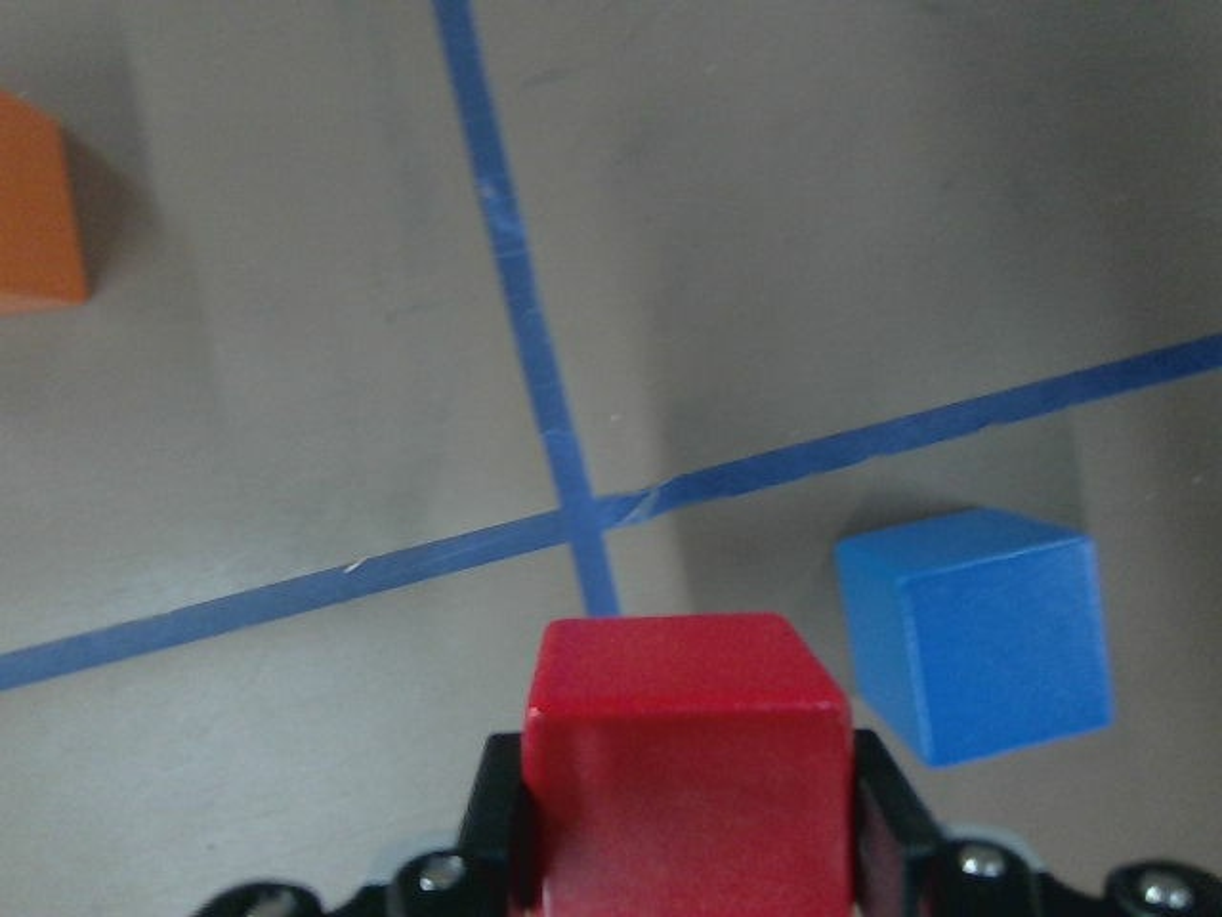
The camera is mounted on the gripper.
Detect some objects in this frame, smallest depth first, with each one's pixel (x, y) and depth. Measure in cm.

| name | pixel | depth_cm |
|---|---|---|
| blue cube | [974, 633] | 21.2 |
| orange block | [41, 258] | 21.8 |

